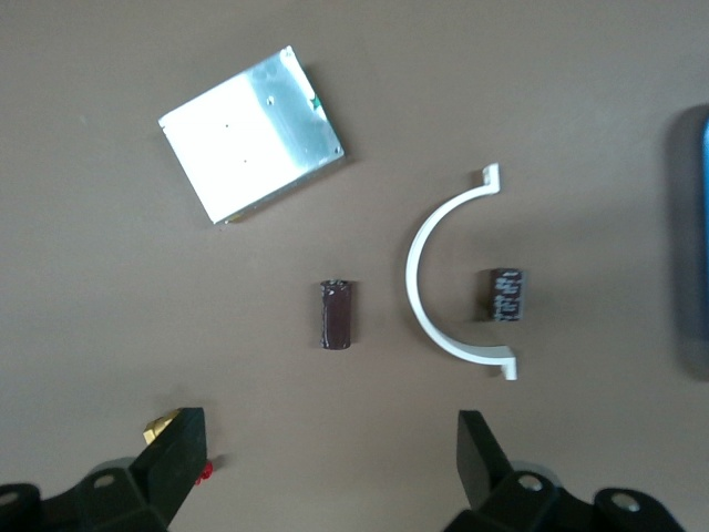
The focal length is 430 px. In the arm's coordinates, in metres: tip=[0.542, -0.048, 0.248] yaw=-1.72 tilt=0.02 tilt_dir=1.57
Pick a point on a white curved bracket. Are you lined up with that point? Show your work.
White curved bracket: pixel (499, 355)
Where the gripper would land: (353, 310)
Error right in the picture ≈ 0.138 m
Error up in the picture ≈ -0.042 m
Picture right, in the arm's axes = (cos(yaw), sin(yaw)) = (cos(-1.72), sin(-1.72)) = (-0.149, -0.989)
Picture up, in the arm's axes = (-sin(yaw), cos(yaw)) = (0.989, -0.149)
Move = error right × picture right + error up × picture up = 0.138 × (-0.149, -0.989) + (-0.042) × (0.989, -0.149) = (-0.062, -0.130) m
New position = tip + move = (0.542, -0.048) + (-0.062, -0.130) = (0.480, -0.178) m
Distance to move = √((-0.062)² + (-0.130)²) = 0.144 m
Lined up (within 0.02 m)? 0.144 ≥ 0.02, so no
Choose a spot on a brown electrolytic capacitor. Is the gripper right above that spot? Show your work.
Brown electrolytic capacitor: pixel (336, 290)
Where the gripper would land: (353, 310)
Error right in the picture ≈ -0.015 m
Error up in the picture ≈ 0.023 m
Picture right, in the arm's axes = (cos(yaw), sin(yaw)) = (cos(-1.72), sin(-1.72)) = (-0.149, -0.989)
Picture up, in the arm's axes = (-sin(yaw), cos(yaw)) = (0.989, -0.149)
Move = error right × picture right + error up × picture up = -0.015 × (-0.149, -0.989) + 0.023 × (0.989, -0.149) = (0.025, 0.011) m
New position = tip + move = (0.542, -0.048) + (0.025, 0.011) = (0.567, -0.037) m
Distance to move = √(0.025² + 0.011²) = 0.027 m
Lined up (within 0.02 m)? 0.027 ≥ 0.02, so no
